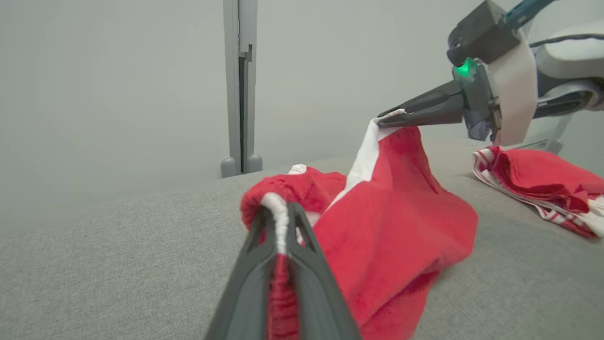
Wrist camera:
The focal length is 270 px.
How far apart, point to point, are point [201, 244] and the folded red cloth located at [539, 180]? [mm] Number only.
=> 436
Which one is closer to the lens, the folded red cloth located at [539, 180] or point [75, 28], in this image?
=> folded red cloth located at [539, 180]
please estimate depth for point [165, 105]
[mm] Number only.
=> 576
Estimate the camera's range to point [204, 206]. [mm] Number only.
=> 311
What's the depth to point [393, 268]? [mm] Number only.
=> 212
